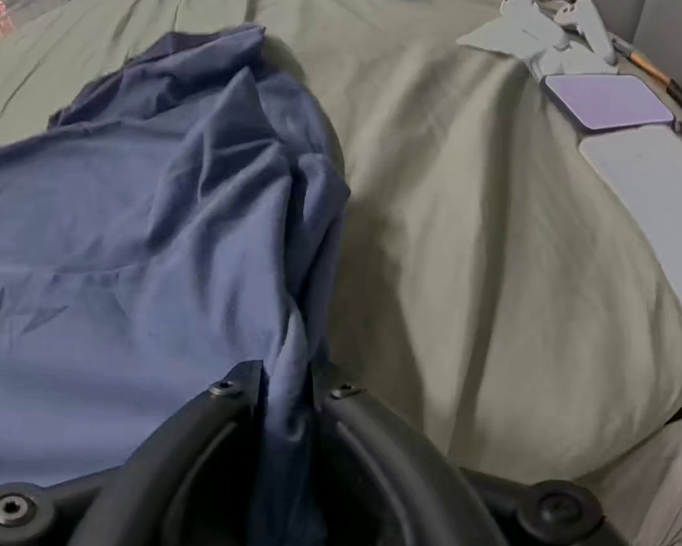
Q1. Guess how far the spot at pixel (561, 183) is from the lens. No need to be exact. Don't use digits.
A1. Twenty-one centimetres

Q2. Guess how far the spot at pixel (489, 444) is from the lens. No need to be exact. Don't use digits.
A2. Fourteen centimetres

Q3. Guess how far the spot at pixel (583, 352) is from the lens. No need to be exact. Don't use digits.
A3. Sixteen centimetres

Q4. Guess how far the spot at pixel (31, 201) is from the lens. No need to be exact. Don't use digits.
A4. Twenty centimetres

Q5. Guess how far the spot at pixel (323, 128) is from the lens. No need to be exact. Don't use digits.
A5. Twenty-two centimetres

Q6. Guess how far the spot at pixel (172, 24) is from the lens. No need to be exact. Don't use digits.
A6. Thirty-six centimetres

